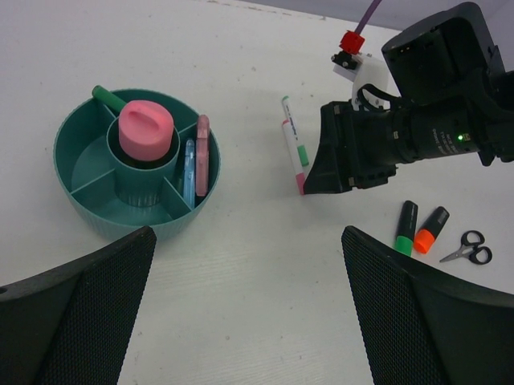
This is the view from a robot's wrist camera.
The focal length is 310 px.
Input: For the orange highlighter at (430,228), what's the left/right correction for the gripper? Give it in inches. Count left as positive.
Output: -11
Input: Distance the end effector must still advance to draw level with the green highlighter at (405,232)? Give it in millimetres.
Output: 191
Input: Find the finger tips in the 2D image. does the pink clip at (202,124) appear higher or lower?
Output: higher
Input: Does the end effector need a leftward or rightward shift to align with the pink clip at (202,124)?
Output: left
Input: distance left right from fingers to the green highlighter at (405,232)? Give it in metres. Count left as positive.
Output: -0.23
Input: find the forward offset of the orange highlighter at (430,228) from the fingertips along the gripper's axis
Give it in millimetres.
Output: 206
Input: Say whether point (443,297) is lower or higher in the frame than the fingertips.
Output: lower
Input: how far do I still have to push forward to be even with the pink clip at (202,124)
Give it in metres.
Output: 0.18
